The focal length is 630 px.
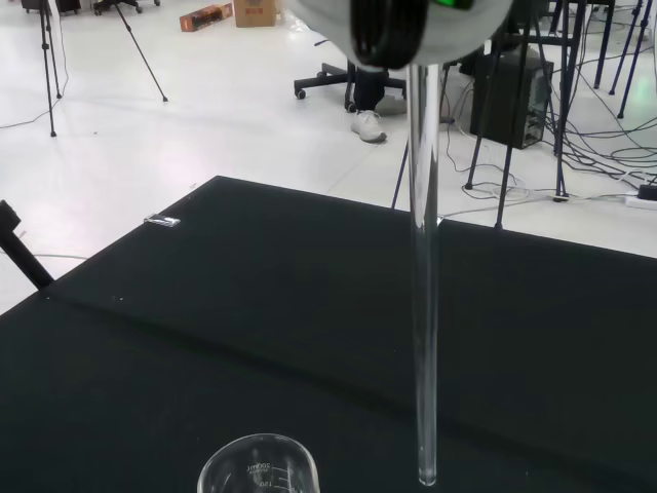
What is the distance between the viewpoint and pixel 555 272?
2.320ft

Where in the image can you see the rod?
[423, 267]

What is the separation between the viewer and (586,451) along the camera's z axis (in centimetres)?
49.3

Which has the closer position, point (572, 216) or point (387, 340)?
point (387, 340)

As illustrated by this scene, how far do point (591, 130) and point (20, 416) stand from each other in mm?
3127

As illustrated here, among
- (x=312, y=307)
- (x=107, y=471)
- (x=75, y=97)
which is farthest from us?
(x=75, y=97)

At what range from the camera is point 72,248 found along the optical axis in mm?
2274

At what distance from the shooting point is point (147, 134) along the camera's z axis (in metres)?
3.219

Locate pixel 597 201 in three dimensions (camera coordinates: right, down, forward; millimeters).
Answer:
(1053, -181, 2498)

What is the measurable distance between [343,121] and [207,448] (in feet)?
9.568

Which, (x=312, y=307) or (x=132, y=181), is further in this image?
(x=132, y=181)

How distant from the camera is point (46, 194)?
265.7 cm

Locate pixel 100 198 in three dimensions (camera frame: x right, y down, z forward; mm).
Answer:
(-957, -203, 2611)

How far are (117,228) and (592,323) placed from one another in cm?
206.9

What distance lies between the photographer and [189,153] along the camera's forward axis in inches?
117.98

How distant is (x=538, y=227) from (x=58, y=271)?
1.715 metres

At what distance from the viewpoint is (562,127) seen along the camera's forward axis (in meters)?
2.634

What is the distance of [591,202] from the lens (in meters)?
2.500
